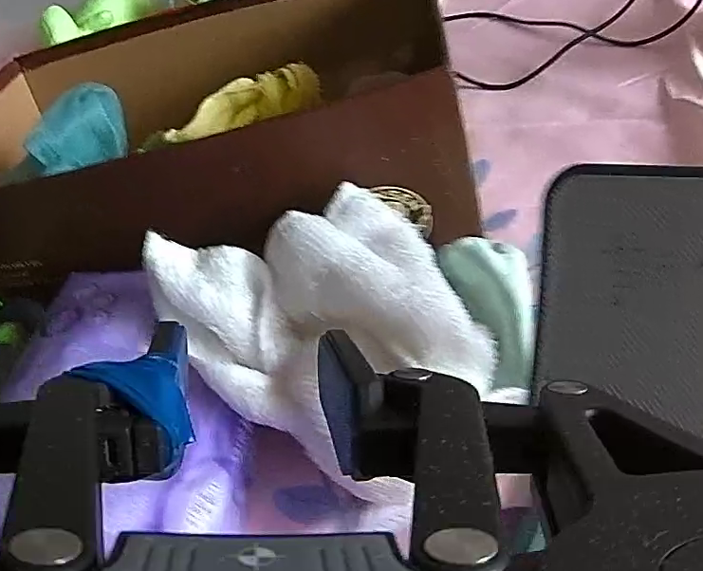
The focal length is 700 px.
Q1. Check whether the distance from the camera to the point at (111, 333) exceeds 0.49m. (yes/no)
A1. no

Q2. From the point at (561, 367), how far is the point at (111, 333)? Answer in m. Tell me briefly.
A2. Straight line: 0.172m.

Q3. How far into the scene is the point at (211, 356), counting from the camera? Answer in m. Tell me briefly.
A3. Maybe 0.256m.

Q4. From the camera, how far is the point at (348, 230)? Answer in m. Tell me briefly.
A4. That's 0.277m.

